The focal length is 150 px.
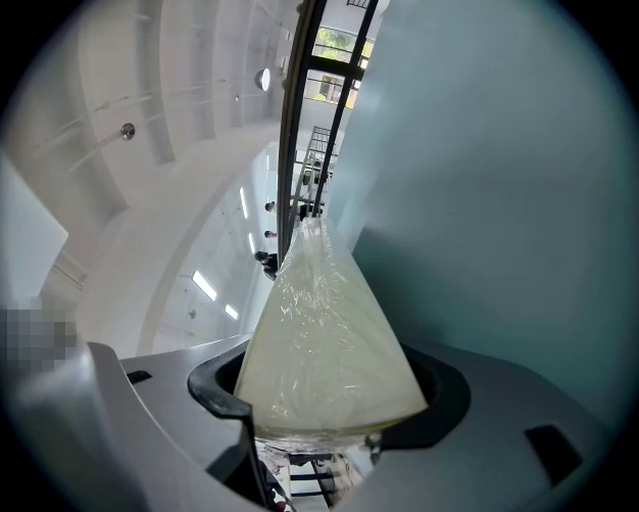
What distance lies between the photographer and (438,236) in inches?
3.61

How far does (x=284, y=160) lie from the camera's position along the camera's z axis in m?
0.681

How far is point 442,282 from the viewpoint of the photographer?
3.29 inches

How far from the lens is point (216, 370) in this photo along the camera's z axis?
52 mm

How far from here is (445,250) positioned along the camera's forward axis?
85 millimetres

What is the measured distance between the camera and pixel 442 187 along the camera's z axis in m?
0.088

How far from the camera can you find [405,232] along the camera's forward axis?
13.0 centimetres

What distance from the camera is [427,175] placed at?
0.103 m

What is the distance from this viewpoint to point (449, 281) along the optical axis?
78 mm
